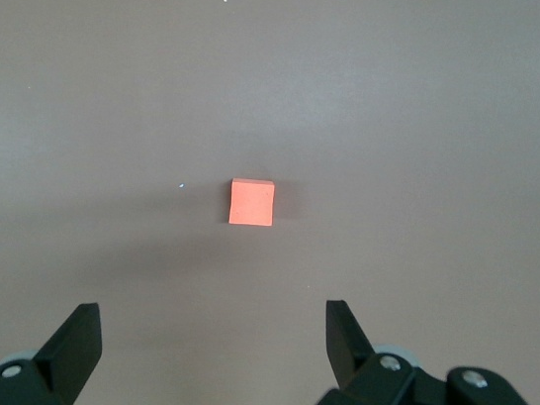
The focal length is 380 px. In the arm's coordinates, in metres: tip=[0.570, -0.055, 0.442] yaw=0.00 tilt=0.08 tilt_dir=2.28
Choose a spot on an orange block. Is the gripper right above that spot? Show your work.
Orange block: pixel (252, 196)
Spot straight below the gripper: (242, 194)
Error right in the picture ≈ 0.014 m
Error up in the picture ≈ -0.003 m
Picture right, in the arm's axes = (cos(yaw), sin(yaw)) = (cos(0.00), sin(0.00)) = (1.000, 0.000)
Picture up, in the arm's axes = (-sin(yaw), cos(yaw)) = (0.000, 1.000)
Move = error right · picture right + error up · picture up = 0.014 · (1.000, 0.000) + (-0.003) · (0.000, 1.000) = (0.014, -0.003) m
Goal = tip + move = (0.570, -0.055) + (0.014, -0.003) = (0.584, -0.058) m
Length of the move = √(0.014² + (-0.003)²) = 0.014 m
Lined up (within 0.02 m)? 0.014 < 0.02, so yes
